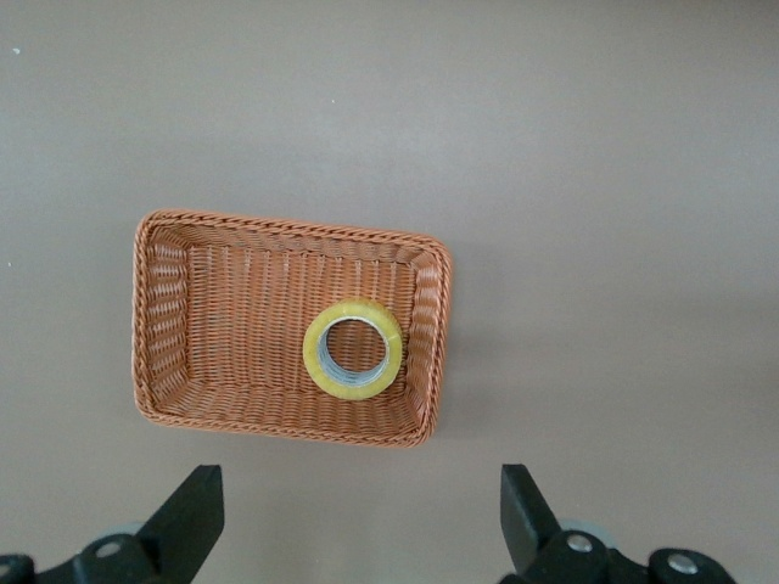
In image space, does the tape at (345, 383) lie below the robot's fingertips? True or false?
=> False.
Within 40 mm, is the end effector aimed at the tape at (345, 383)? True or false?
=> False.
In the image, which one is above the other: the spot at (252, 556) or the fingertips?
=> The fingertips.
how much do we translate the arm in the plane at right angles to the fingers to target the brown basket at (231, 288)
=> Left 185 mm, up 37 mm.
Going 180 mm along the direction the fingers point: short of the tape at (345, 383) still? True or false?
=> True.
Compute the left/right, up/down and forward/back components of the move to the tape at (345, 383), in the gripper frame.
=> Left 45 mm, down 68 mm, forward 364 mm.
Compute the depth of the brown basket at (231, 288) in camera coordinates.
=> 566 mm.
